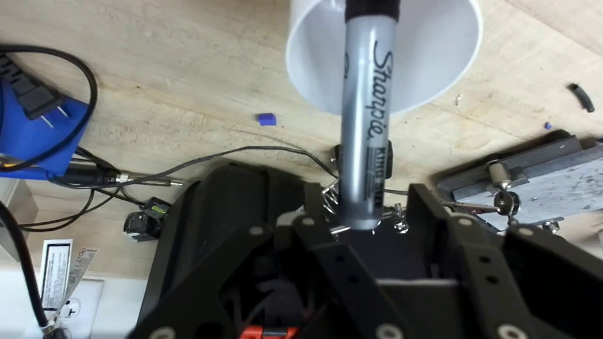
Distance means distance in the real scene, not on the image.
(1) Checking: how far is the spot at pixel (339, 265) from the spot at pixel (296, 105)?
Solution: About 22.3 cm.
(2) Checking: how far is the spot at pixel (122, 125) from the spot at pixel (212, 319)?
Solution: About 29.6 cm.
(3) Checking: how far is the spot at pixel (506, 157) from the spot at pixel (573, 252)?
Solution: About 28.0 cm.
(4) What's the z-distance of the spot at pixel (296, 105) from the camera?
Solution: About 30.0 cm.
